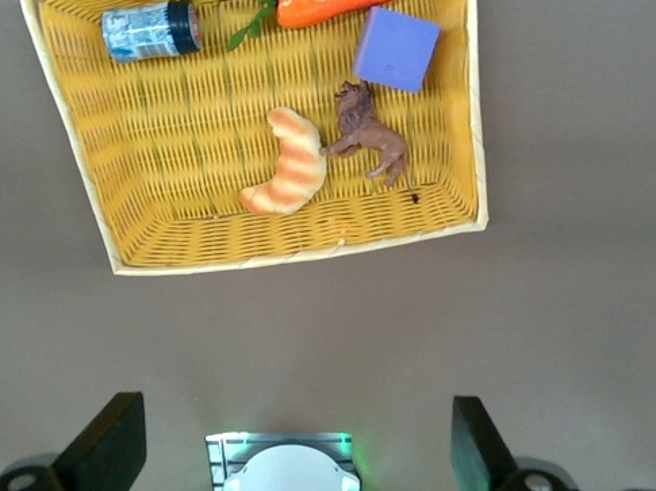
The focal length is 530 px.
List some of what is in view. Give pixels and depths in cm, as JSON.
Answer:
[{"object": "yellow basket", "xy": [71, 134], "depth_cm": 49.0}]

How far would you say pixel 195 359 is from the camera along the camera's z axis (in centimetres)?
66.5

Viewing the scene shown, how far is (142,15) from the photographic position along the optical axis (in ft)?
1.499

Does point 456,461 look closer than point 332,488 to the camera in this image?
Yes

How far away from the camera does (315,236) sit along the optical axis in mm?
542

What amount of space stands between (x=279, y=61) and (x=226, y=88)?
61 millimetres

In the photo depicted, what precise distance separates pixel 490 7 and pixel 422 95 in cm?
10.5

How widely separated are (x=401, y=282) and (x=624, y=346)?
299mm

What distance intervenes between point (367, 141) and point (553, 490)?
43.5 cm

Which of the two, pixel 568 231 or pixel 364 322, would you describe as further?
pixel 364 322

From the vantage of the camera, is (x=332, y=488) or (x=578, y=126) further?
(x=332, y=488)

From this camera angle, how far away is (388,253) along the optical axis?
23.68 inches

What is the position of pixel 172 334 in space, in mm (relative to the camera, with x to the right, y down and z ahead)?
(-190, 109, 650)

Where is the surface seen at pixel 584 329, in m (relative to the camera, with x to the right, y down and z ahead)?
(0.316, 0.103, 0.639)

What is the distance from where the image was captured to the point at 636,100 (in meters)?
0.526

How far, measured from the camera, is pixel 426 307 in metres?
0.630

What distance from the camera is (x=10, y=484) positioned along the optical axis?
0.107 meters

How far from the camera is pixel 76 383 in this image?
682 millimetres
